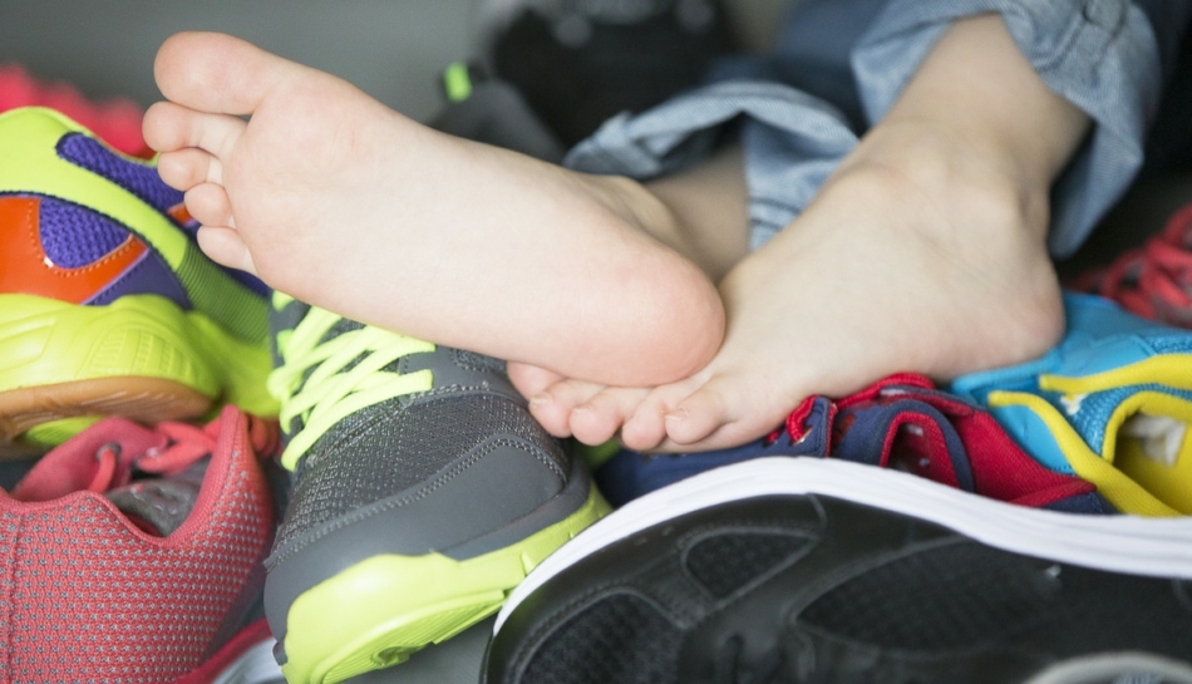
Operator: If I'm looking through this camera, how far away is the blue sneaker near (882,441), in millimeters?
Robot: 376 mm
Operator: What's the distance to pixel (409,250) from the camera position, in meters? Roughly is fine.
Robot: 0.37 m
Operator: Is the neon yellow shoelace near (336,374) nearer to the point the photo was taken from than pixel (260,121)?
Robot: Nope
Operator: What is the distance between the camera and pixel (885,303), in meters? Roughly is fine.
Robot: 0.41 m
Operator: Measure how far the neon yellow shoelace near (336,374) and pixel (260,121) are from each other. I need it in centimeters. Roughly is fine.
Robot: 10 cm
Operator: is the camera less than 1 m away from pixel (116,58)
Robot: Yep
